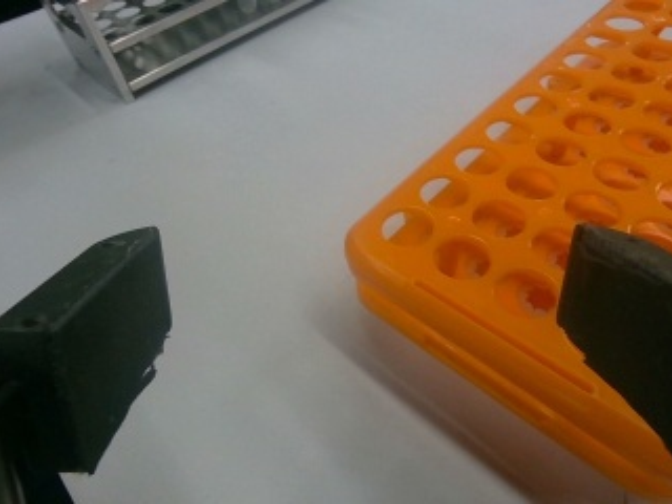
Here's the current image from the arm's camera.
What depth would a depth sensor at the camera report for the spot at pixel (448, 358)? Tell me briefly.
Roughly 15.9 centimetres.
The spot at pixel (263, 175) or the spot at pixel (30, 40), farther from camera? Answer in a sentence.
I think the spot at pixel (30, 40).
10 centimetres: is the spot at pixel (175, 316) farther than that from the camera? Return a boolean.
true
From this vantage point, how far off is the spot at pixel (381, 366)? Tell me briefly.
Maybe 18.1 centimetres.
